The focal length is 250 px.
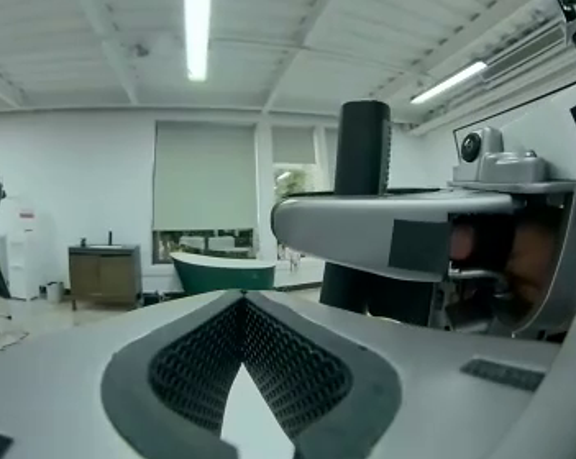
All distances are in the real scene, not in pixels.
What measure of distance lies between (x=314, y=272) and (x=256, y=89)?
2882 mm

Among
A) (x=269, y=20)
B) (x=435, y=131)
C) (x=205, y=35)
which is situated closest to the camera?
(x=205, y=35)

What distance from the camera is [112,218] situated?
283.5 centimetres

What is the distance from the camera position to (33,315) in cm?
179.5

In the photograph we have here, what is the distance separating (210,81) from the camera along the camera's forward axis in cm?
274.6

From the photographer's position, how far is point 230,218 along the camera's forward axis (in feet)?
11.747

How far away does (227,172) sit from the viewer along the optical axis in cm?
350.3

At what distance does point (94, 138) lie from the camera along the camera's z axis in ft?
8.624

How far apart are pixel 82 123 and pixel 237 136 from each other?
91.90 inches

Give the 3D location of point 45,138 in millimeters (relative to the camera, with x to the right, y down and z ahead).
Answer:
(-3375, -1115, 2307)

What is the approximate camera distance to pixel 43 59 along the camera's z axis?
150.6 cm

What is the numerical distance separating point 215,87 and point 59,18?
2.113 meters

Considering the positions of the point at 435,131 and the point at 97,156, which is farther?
the point at 435,131

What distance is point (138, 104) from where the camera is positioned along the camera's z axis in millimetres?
2662

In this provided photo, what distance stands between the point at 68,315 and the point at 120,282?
0.685m

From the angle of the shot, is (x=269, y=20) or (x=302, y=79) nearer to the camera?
(x=269, y=20)

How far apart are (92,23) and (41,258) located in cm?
293.1

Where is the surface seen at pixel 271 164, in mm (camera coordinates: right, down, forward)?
(-236, -984, 3715)

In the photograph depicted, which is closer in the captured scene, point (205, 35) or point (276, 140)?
point (205, 35)

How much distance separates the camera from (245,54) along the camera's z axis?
2.279m

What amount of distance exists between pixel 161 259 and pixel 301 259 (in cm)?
202.9

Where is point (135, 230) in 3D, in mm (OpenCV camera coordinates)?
(-2022, 85, 2979)

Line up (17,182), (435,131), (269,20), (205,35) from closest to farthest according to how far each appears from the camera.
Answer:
(205,35) → (269,20) → (17,182) → (435,131)
